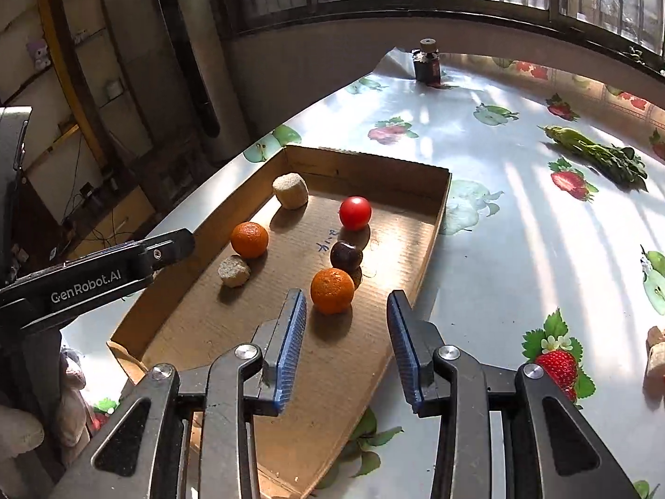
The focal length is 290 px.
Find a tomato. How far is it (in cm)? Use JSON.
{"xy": [354, 212], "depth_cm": 25.3}
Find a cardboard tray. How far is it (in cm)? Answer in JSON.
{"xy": [185, 320], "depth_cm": 22.0}
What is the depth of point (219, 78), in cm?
155.5
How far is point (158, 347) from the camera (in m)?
0.202
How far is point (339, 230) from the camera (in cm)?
27.2
